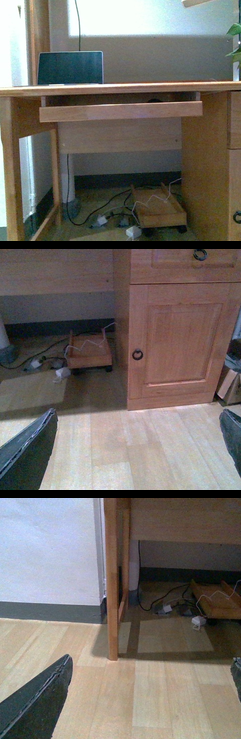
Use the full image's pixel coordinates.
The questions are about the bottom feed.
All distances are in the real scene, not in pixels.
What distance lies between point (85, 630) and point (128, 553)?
47.2cm

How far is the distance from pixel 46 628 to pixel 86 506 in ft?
2.029

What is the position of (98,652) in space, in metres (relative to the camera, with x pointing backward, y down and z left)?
(-0.890, 0.147, 0.097)

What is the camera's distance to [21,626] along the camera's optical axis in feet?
3.489

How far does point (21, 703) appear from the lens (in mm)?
68

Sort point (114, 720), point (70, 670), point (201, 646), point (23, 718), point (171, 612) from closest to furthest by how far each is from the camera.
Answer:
1. point (23, 718)
2. point (70, 670)
3. point (114, 720)
4. point (201, 646)
5. point (171, 612)

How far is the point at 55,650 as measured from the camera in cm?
90.6

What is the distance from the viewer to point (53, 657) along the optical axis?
865 mm

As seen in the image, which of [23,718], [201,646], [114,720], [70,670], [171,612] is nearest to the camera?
[23,718]

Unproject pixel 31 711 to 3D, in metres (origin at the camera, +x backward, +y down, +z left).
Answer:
(-0.069, 0.032, 0.030)

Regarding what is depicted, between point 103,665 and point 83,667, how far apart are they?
0.262 ft

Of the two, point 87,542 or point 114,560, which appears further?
point 87,542

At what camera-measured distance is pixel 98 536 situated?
3.274 feet

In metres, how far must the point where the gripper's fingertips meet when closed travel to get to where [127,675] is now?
0.693

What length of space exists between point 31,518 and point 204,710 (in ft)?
3.588

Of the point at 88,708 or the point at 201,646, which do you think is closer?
the point at 88,708

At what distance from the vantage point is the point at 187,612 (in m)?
1.171

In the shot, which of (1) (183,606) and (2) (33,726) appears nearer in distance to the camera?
(2) (33,726)

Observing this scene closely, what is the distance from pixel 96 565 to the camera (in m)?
1.079

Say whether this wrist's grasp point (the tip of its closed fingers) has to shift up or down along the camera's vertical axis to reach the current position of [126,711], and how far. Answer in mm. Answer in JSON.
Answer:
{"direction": "down", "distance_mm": 271}

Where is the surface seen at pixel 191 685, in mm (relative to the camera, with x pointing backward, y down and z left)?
(-714, 244, -262)

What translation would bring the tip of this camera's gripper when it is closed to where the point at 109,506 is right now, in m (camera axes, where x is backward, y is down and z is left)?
(-0.489, -0.349, 0.048)

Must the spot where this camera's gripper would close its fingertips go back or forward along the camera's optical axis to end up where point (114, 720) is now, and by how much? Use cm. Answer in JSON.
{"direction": "forward", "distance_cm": 50.2}

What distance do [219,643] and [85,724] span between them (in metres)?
0.697

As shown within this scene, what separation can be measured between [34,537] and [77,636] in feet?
1.779

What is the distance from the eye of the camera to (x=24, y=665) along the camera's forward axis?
2.708ft

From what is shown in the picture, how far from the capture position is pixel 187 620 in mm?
1108
